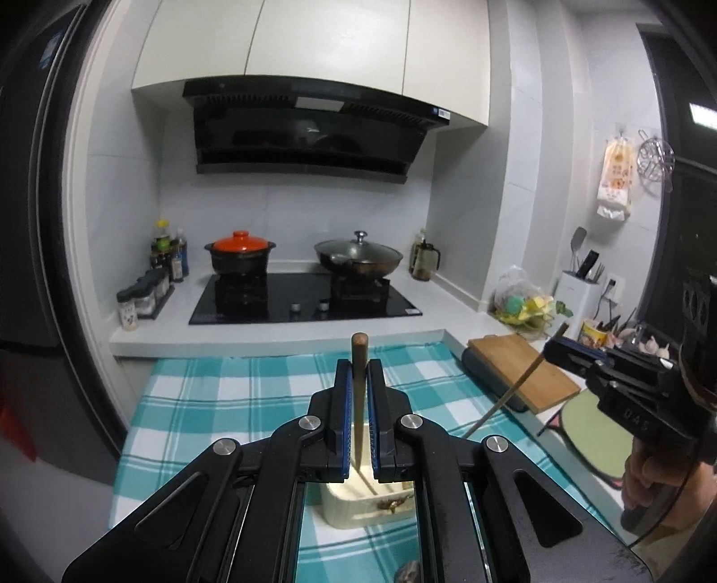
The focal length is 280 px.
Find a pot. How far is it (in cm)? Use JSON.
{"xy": [357, 258], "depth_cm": 87.9}
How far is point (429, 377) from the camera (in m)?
0.69
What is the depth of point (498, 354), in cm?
67.4
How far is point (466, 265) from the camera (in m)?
1.05
